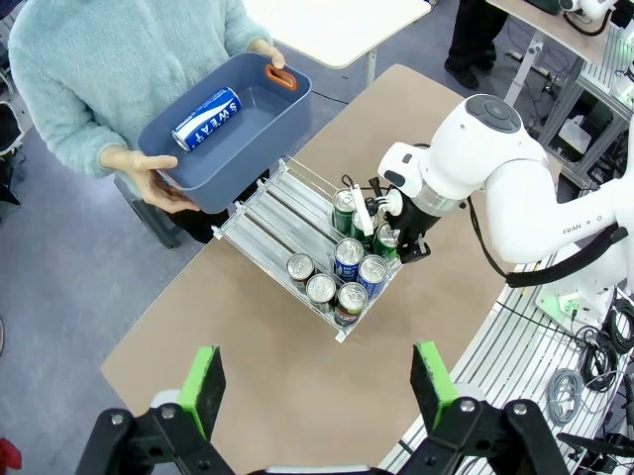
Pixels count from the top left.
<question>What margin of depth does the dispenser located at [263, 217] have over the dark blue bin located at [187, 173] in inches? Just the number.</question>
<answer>7.7</answer>
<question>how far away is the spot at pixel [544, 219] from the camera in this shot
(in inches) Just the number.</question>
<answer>13.9</answer>
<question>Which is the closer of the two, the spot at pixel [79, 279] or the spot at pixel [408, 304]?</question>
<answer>spot at pixel [408, 304]</answer>
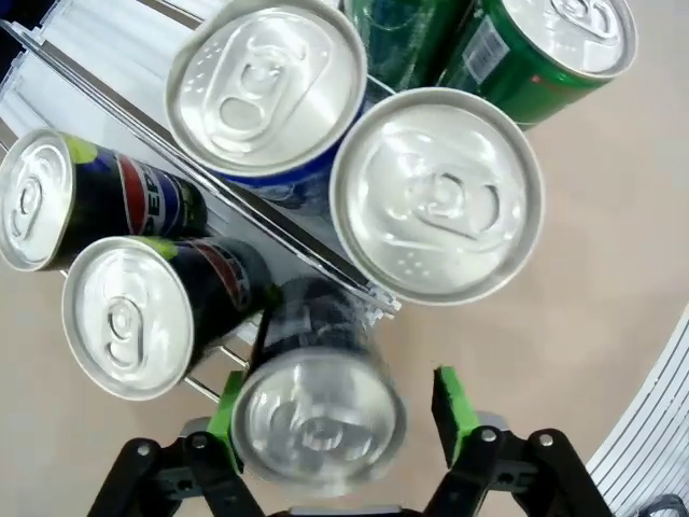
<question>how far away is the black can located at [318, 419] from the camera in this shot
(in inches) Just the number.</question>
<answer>3.8</answer>
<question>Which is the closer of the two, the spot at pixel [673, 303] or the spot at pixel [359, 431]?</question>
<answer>spot at pixel [359, 431]</answer>
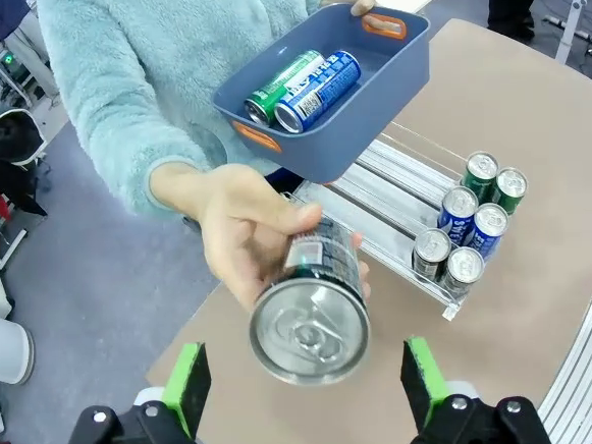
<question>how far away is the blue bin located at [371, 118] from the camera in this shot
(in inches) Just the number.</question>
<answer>17.0</answer>
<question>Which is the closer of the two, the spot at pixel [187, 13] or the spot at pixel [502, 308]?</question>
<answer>spot at pixel [187, 13]</answer>
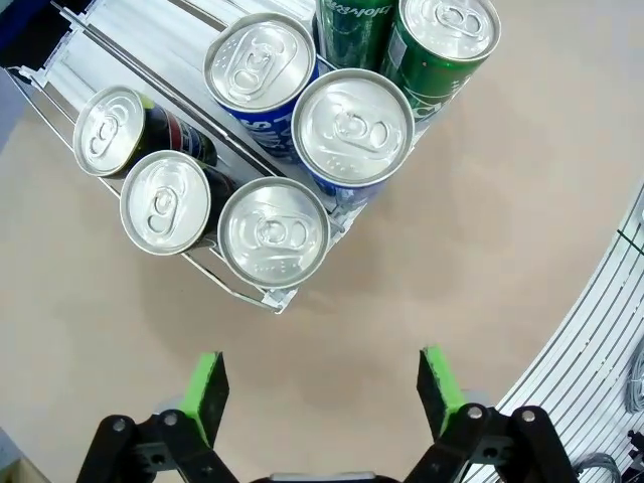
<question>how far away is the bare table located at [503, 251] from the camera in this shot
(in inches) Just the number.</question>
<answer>11.4</answer>
